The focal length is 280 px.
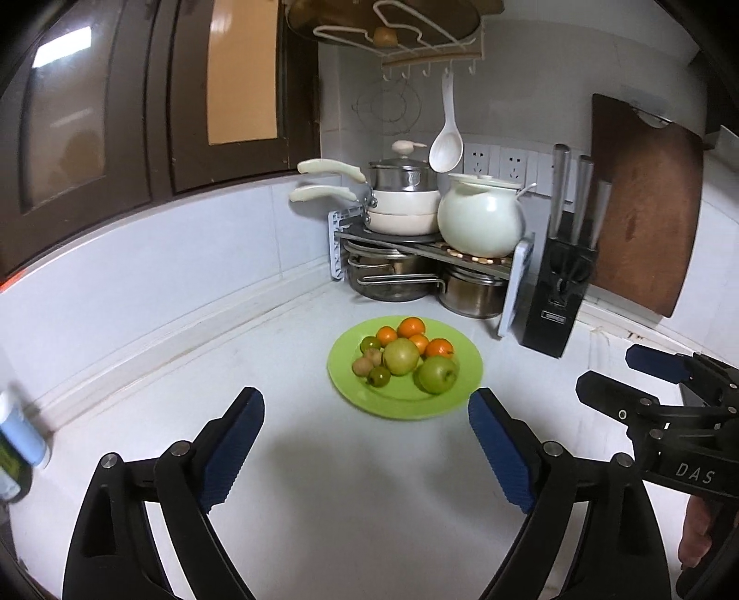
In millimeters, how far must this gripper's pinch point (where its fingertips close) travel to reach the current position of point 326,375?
285

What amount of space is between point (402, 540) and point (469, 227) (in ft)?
1.39

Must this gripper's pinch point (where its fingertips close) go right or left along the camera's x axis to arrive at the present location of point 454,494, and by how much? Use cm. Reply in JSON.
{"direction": "right", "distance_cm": 9.1}

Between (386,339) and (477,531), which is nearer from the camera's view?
(477,531)

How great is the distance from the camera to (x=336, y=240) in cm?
61.2

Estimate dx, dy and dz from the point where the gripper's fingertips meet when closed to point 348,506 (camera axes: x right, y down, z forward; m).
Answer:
(-0.017, 0.157, 0.103)

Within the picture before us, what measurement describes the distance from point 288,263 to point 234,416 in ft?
1.75

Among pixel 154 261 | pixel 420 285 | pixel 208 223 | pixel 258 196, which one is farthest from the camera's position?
pixel 420 285

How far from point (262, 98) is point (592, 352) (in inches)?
33.49

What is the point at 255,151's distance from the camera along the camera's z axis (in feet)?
1.60

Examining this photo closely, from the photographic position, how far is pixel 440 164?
474mm

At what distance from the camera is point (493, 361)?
416mm

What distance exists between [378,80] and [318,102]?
0.500 ft

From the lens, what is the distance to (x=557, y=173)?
27.1 centimetres

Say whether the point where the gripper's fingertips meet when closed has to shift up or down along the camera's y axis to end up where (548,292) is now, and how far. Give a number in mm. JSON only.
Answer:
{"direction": "up", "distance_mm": 67}

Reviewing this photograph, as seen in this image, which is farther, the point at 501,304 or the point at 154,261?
the point at 501,304

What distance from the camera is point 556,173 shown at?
0.27 metres

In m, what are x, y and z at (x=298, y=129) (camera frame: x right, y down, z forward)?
(-0.155, -0.420, 0.540)

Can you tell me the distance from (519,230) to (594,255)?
0.13 meters

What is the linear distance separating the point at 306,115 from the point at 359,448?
0.68 metres

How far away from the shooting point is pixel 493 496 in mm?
229

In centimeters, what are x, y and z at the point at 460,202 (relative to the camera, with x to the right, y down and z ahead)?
(14.7, -17.2, 40.6)

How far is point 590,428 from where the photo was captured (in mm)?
277

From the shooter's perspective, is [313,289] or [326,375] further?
[313,289]

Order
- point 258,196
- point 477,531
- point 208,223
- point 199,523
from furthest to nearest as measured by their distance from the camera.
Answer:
point 258,196 → point 208,223 → point 477,531 → point 199,523

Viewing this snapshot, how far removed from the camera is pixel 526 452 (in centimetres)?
6.7

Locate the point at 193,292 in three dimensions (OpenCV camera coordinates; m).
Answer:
(-0.306, -0.036, 0.436)
